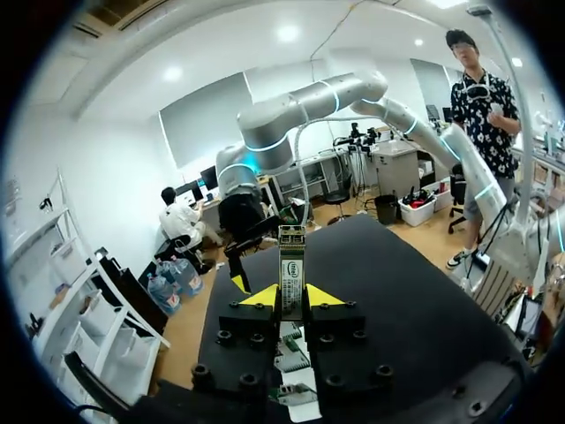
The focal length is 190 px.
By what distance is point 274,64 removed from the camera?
7.723ft

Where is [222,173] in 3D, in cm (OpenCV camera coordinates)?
(-16.3, -10.2, 41.7)

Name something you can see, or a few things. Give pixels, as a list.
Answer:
- slim metal module [291, 266]

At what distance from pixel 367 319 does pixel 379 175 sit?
6.615 feet

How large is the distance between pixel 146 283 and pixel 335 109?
255.4 centimetres

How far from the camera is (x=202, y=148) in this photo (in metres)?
2.757

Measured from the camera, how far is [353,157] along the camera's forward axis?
2.639 metres

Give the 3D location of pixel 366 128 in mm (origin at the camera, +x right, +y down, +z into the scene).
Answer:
(1309, -1514, 2774)

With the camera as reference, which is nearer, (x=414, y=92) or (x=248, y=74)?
(x=248, y=74)

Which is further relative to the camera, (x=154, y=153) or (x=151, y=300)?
(x=154, y=153)

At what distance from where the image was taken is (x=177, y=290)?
1.769 metres

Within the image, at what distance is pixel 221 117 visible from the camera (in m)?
2.589

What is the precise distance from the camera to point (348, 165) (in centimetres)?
262.8

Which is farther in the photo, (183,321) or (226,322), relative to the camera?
(183,321)

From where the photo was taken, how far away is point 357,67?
2.407m

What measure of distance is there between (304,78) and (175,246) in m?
3.245

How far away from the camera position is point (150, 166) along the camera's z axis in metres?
2.459

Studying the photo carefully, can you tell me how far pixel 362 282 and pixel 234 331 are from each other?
1.508 ft
